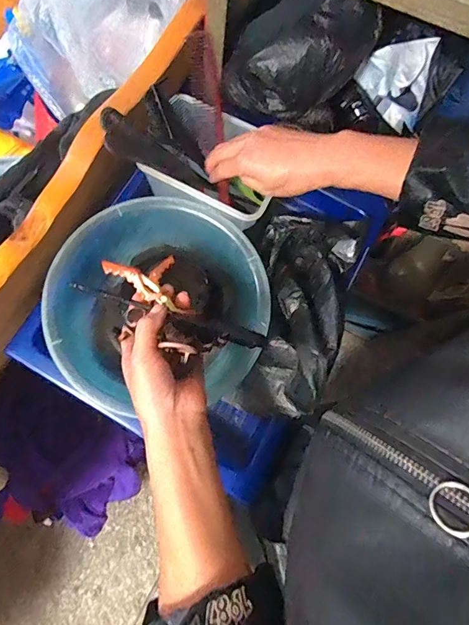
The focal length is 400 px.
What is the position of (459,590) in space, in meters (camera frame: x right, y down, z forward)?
(0.091, 0.112, 0.186)

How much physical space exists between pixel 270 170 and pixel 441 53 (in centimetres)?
33.7

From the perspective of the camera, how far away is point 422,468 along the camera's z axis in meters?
0.215

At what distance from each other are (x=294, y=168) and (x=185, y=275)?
6.23 inches

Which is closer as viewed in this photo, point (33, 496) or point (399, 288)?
point (33, 496)

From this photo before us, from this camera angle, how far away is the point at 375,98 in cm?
55.1

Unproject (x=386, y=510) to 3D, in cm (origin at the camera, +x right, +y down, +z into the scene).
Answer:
(7.4, 9.5, 21.7)

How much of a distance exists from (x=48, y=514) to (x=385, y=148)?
96.2 cm

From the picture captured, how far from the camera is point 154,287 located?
1.244 feet

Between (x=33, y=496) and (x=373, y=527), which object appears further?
(x=33, y=496)

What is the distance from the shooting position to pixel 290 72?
465mm

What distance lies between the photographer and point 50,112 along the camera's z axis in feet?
2.123

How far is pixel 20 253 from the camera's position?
0.401 m

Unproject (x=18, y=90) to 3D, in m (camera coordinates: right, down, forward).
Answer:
(-0.418, -0.430, 0.713)

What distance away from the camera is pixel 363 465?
23.5cm

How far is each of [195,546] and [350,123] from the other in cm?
55.9

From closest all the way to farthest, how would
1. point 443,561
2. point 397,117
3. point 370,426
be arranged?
1. point 443,561
2. point 370,426
3. point 397,117

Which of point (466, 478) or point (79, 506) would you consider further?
point (79, 506)

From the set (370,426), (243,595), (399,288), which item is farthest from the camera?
(399,288)

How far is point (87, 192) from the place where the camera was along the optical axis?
1.714 ft

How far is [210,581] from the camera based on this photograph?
286 mm

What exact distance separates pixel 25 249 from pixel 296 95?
37.3 centimetres

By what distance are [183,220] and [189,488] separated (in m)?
0.290
